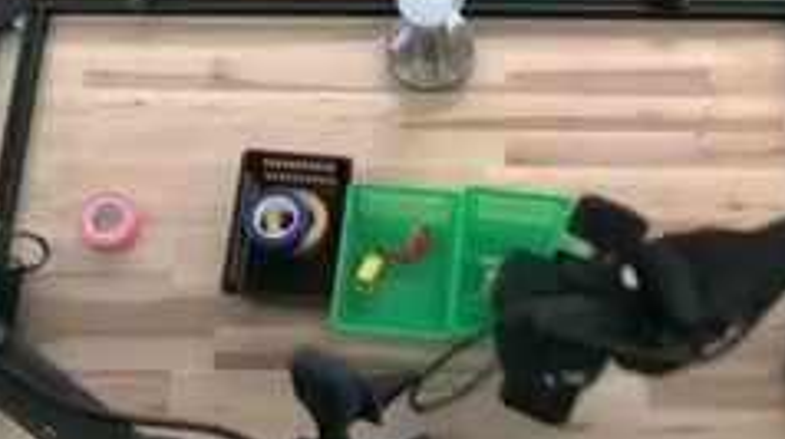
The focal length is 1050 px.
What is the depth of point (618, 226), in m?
0.87
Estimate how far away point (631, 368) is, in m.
0.71
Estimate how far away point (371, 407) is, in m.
0.72
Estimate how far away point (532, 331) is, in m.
0.72
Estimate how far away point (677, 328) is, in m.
0.69
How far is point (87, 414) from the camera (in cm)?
61.8
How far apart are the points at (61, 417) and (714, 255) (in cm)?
42.4
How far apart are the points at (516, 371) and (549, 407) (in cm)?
11.9
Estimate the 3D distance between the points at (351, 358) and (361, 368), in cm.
1.0
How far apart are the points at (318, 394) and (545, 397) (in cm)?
22.9
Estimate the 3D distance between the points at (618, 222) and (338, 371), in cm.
29.6
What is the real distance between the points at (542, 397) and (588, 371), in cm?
11.5
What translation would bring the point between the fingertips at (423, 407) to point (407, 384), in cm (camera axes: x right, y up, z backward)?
-1.3, 2.4, 3.1
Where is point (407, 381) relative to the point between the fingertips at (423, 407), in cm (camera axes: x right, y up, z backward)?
-1.3, 2.6, 3.1
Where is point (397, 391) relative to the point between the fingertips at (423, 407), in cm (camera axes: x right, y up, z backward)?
-2.0, 2.1, 4.1
